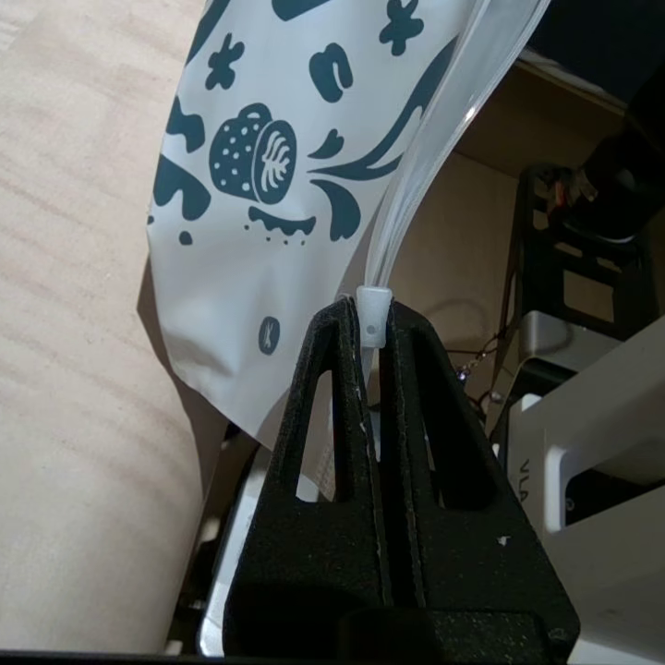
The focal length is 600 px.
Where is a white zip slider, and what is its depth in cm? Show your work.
Position in the image: (374, 315)
Opposite edges: (369, 348), (374, 287)
Span in the image = √((374 - 369)² + (348 - 287)²) = 61 px
Physical span ≈ 1.2 cm
Depth = focal length · physical span / span in the image = 600 · 1.2 / 61 = 11.8 cm
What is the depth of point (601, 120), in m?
1.377
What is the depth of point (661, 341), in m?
0.348
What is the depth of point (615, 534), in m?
0.335
